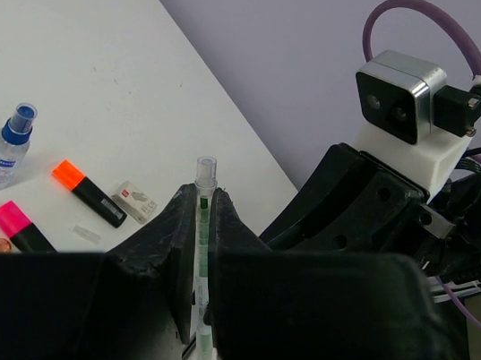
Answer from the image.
Need depth of the eraser from the camera. Don't use digits.
Forty-six centimetres.
What size is the orange highlighter along its longest edge? Don't use digits.
Ten centimetres.
i wonder if the orange highlighter is wider than 6 centimetres
No.
